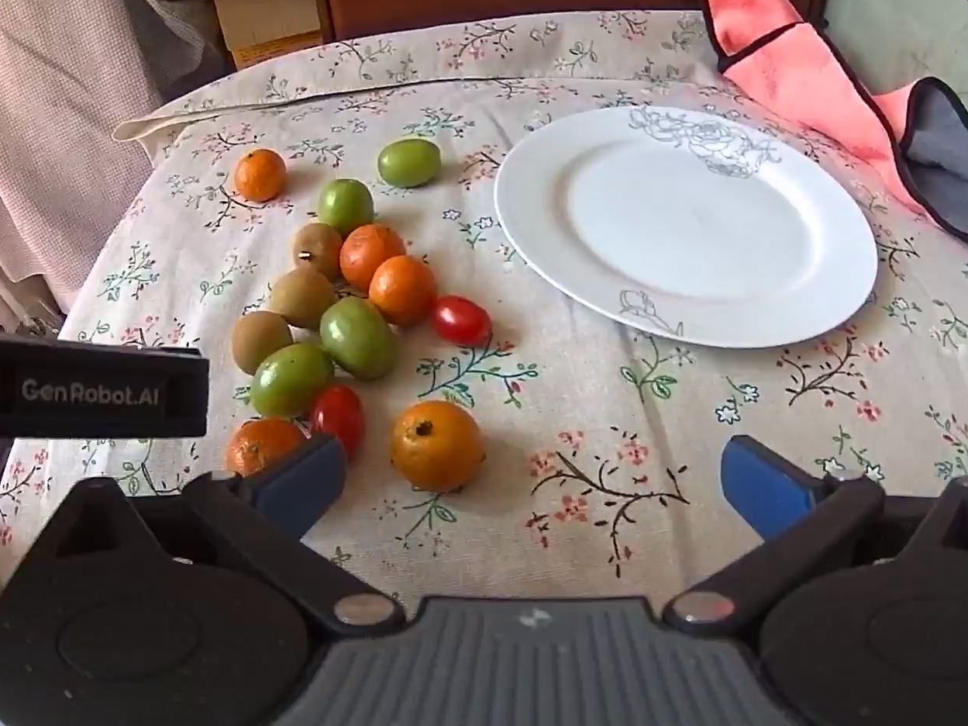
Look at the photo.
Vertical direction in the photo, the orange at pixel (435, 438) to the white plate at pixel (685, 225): up.
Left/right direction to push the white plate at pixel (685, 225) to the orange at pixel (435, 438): left.
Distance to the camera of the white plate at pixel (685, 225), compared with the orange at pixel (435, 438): farther.
